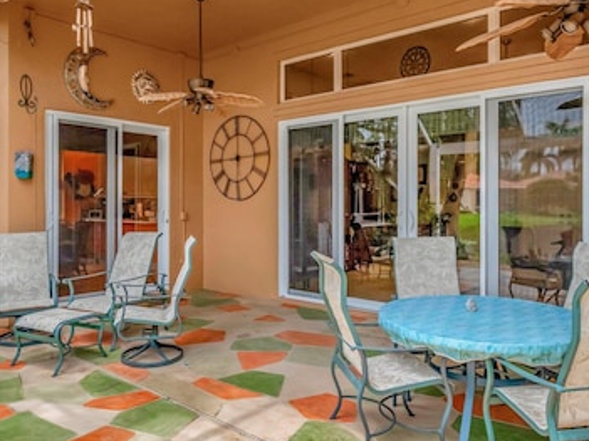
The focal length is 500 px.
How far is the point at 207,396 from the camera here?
11.3 ft

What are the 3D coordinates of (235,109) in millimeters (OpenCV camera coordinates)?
(-859, -1587, 7051)

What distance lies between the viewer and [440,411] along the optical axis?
10.8 ft

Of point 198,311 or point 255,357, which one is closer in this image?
point 255,357

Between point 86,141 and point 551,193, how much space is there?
5248 mm

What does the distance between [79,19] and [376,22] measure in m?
3.37

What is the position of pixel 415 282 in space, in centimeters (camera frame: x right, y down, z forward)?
(96, 50, 408)

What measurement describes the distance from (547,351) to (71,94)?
5.69m

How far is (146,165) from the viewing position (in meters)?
6.89

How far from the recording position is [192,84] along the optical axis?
464 cm

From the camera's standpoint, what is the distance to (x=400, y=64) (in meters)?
5.60

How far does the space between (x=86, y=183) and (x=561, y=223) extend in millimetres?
5298

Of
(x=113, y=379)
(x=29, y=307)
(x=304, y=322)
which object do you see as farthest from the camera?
(x=304, y=322)

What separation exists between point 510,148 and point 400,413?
2914mm

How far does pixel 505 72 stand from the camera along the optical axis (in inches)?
191

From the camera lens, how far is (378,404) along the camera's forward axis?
3.34 meters

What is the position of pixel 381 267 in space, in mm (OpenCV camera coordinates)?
(1024, 559, 6000)

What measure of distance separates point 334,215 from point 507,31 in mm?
3199

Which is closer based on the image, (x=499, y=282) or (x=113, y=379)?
(x=113, y=379)

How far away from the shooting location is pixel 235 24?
6.28 m

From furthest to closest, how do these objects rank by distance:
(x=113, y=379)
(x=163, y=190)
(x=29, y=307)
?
(x=163, y=190) → (x=29, y=307) → (x=113, y=379)

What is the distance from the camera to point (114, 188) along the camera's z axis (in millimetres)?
6441

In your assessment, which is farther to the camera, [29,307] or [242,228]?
[242,228]
